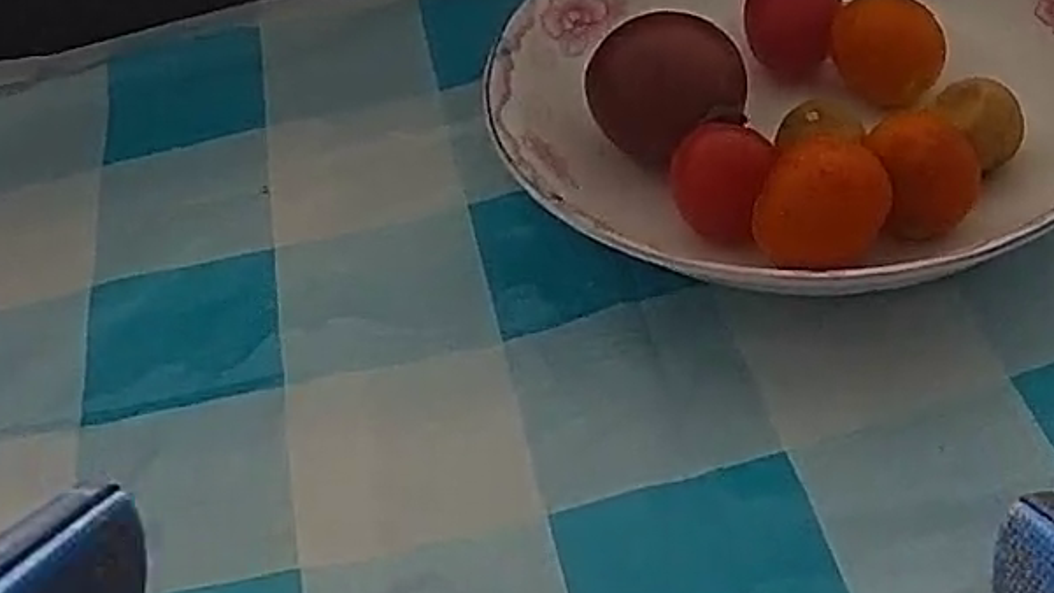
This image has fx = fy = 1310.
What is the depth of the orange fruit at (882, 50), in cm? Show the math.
Physical size ≈ 3.1 cm
Edges: (848, 85), (926, 7)
Size in pixels = √((926 - 848)² + (85 - 7)²) = 110 px
Depth = focal length · physical size / size in pixels = 1310 · 3.1 / 110 = 36.9 cm
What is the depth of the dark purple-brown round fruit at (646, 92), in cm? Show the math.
Physical size ≈ 4.3 cm
Edges: (598, 126), (729, 35)
Size in pixels = √((729 - 598)² + (126 - 35)²) = 160 px
Depth = focal length · physical size / size in pixels = 1310 · 4.3 / 160 = 35.2 cm
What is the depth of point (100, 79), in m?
0.434
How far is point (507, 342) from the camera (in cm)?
32.7
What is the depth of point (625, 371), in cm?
31.5
